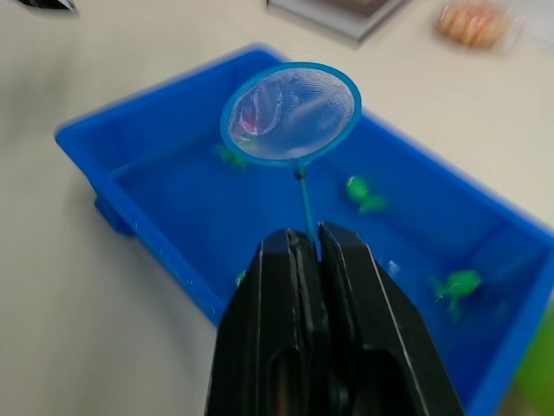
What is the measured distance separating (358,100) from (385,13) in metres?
0.453

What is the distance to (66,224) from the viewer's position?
0.259m

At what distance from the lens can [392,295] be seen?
2.51 inches

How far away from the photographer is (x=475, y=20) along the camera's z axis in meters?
0.494

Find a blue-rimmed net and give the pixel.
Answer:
[292,112]

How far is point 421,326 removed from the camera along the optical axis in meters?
0.060

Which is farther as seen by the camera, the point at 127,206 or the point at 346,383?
the point at 127,206

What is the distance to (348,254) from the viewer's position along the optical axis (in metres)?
0.071

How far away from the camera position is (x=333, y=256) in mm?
71

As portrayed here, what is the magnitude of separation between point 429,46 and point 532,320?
0.438 metres

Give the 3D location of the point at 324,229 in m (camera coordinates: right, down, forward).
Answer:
(0.012, 0.006, 0.083)

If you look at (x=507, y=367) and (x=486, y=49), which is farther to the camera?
(x=486, y=49)

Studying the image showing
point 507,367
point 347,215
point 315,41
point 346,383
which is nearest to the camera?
point 346,383

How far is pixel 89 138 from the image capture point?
245 mm

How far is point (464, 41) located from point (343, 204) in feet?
1.313

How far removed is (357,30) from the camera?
1.642ft

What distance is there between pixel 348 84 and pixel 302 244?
0.401 feet

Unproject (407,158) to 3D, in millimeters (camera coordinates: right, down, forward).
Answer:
(97, -35, 251)
